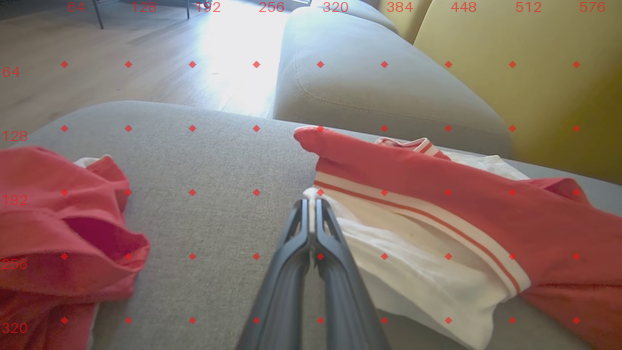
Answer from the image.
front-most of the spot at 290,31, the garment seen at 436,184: garment seen at 436,184
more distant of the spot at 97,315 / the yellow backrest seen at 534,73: yellow backrest seen at 534,73
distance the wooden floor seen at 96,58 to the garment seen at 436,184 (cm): 146
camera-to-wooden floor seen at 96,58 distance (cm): 104
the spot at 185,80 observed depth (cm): 105
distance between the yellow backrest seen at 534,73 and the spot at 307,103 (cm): 56
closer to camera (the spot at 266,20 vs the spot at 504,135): spot at 504,135
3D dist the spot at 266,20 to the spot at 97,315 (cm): 236
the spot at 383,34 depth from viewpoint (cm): 99
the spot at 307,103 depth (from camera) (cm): 49
